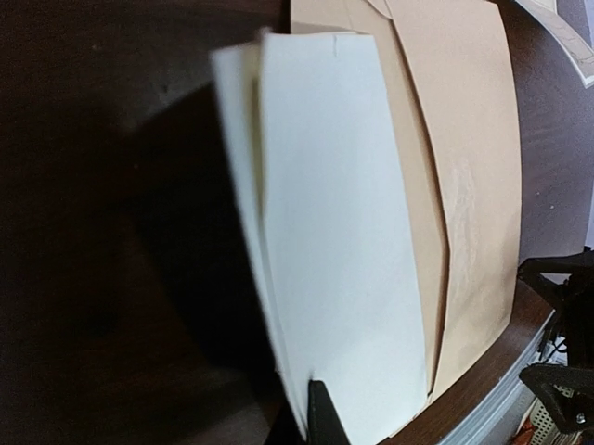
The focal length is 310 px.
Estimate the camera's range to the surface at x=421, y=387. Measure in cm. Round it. about 15 centimetres
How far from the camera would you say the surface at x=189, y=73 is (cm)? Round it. about 6 centimetres
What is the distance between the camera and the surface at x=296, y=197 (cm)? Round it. about 8 centimetres
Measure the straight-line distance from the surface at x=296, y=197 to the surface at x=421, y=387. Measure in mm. about 138 millimetres
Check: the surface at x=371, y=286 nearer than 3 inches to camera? no
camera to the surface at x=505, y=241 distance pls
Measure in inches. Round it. about 7 inches
